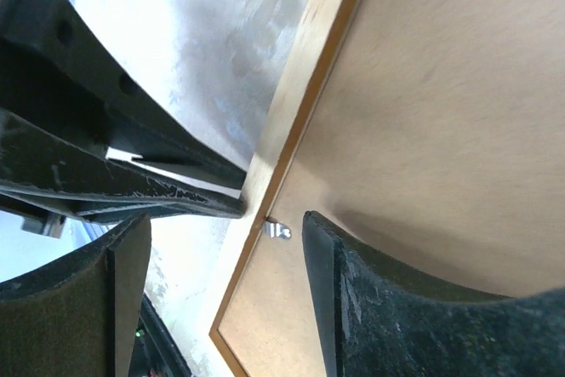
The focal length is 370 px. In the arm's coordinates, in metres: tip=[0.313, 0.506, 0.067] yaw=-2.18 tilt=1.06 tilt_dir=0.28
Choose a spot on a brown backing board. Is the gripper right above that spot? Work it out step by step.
Brown backing board: pixel (437, 163)
Going straight down, the gripper lands at: (296, 198)
Offset right in the image ≈ 0.059 m
Offset up in the image ≈ 0.029 m
Image right, in the arm's axes = (cos(yaw), sin(yaw)) = (cos(-2.18), sin(-2.18)) = (-0.572, -0.820)
Image up, in the arm's axes = (-sin(yaw), cos(yaw)) = (0.820, -0.572)
Move = offset right × image right + offset up × image up = 0.059 × (-0.572, -0.820) + 0.029 × (0.820, -0.572) = (-0.010, -0.065) m
Target = tip + move = (0.313, 0.506) + (-0.010, -0.065) = (0.303, 0.441) m
Length of the move = √((-0.010)² + (-0.065)²) = 0.066 m
Lined up (within 0.02 m)? 0.066 ≥ 0.02, so no
